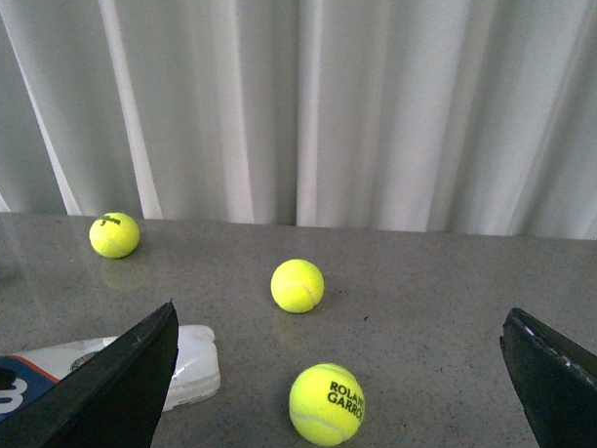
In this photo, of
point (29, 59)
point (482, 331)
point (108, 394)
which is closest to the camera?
point (108, 394)

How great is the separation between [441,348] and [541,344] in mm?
404

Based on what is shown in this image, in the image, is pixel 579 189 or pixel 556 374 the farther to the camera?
pixel 579 189

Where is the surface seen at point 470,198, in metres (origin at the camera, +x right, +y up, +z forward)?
(0.307, 0.045, 0.688)

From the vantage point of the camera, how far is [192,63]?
596mm

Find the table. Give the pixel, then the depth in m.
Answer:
[428, 283], 0.558 m

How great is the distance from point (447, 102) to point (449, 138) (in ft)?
0.231

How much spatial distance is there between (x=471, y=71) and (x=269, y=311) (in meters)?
0.455

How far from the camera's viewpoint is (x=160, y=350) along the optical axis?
0.088 metres

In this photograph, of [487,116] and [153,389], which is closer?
[153,389]

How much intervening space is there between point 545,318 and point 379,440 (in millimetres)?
298

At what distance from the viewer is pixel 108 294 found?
1.725ft

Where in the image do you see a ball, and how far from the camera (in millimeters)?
(326, 404), 321 millimeters

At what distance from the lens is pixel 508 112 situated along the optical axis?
592 millimetres

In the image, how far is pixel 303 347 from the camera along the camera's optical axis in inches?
17.67

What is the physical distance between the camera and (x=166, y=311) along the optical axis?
9.3cm

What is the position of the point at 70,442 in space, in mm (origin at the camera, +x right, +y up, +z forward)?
(-36, -35, 61)

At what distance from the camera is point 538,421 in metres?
0.085

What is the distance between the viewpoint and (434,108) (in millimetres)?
575
